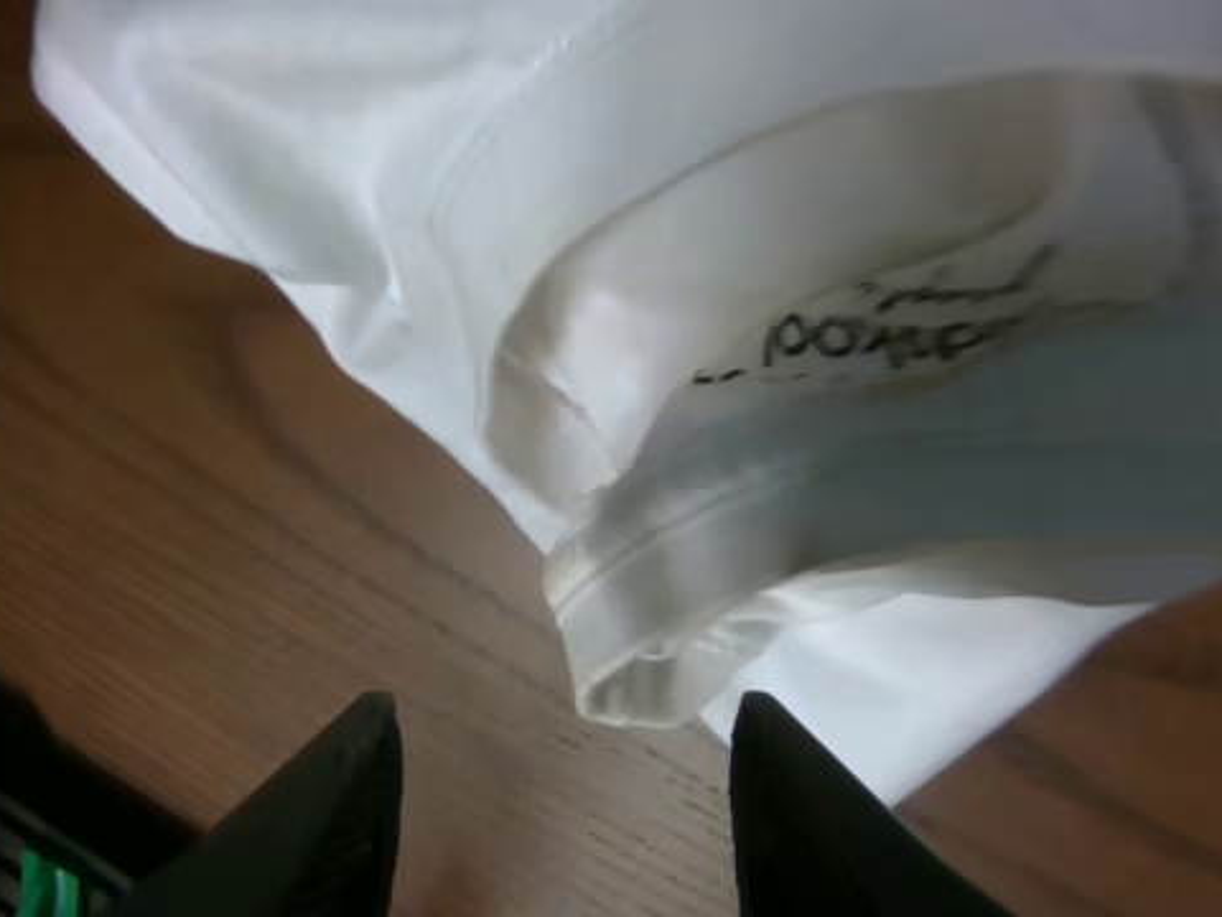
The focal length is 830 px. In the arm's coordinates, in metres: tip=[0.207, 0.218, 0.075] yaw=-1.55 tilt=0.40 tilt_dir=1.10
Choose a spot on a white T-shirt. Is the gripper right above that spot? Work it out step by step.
White T-shirt: pixel (917, 309)
Spot straight below the gripper: (661, 611)
Gap right in the picture ~ 0.034 m
Gap up in the picture ~ 0.048 m
Picture right, in the arm's axes = (cos(yaw), sin(yaw)) = (cos(-1.55), sin(-1.55)) = (0.021, -1.000)
Picture up, in the arm's axes = (-sin(yaw), cos(yaw)) = (1.000, 0.021)
Move = gap right * picture right + gap up * picture up = 0.034 * (0.021, -1.000) + 0.048 * (1.000, 0.021) = (0.049, -0.033) m
Target = tip + move = (0.207, 0.218) + (0.049, -0.033) = (0.256, 0.185) m
Distance to move = sqrt(0.049**2 + (-0.033)**2) = 0.059 m
Lined up (within 0.02 m)? 0.059 >= 0.02, so no
